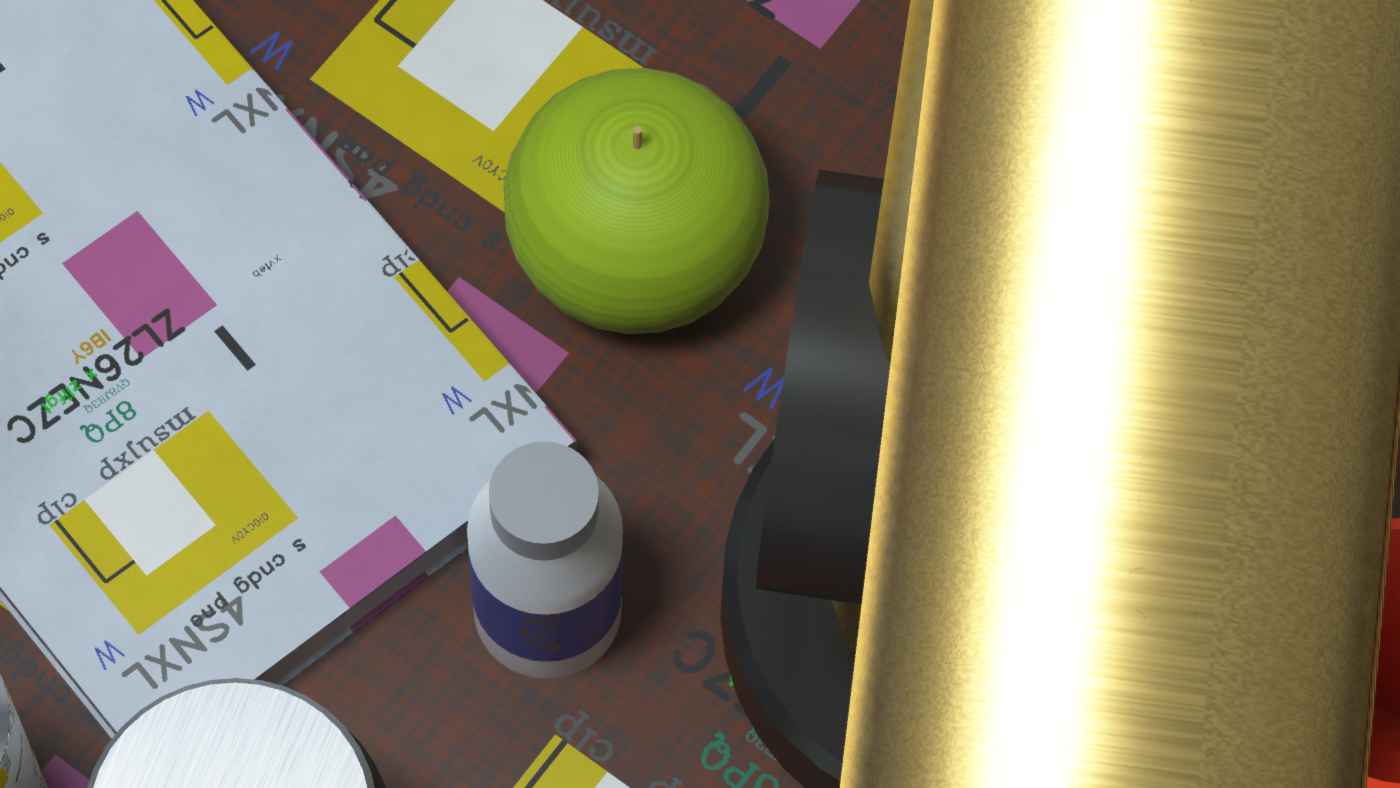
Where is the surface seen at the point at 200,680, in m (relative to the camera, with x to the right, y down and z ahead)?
(-0.143, 0.082, 1.159)

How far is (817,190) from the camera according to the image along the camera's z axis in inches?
40.48

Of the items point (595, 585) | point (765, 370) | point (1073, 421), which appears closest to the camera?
point (1073, 421)

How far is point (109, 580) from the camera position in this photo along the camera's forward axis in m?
1.170

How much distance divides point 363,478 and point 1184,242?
1.901ft

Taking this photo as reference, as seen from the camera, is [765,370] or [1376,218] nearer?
[1376,218]

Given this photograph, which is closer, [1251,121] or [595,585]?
[1251,121]

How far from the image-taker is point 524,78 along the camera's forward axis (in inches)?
49.68

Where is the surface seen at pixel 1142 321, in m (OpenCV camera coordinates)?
(0.069, -0.011, 0.631)

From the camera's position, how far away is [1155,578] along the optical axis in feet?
2.044

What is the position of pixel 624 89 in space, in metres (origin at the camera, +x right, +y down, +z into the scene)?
(-0.022, -0.089, 1.184)

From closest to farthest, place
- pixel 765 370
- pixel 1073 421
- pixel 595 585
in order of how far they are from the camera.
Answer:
pixel 1073 421 → pixel 595 585 → pixel 765 370

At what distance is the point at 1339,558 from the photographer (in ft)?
2.090

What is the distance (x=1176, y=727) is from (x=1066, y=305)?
69 millimetres

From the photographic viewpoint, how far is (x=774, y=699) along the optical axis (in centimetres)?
114.7

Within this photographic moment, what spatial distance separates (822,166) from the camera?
125.2 cm

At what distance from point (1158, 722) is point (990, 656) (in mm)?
28

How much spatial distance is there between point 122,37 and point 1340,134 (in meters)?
0.660

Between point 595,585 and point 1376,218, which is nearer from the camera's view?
point 1376,218

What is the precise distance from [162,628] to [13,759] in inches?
4.34

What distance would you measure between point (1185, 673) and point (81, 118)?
0.674 meters

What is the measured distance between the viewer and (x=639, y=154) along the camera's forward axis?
117.1 cm

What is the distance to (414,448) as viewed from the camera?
118.9cm
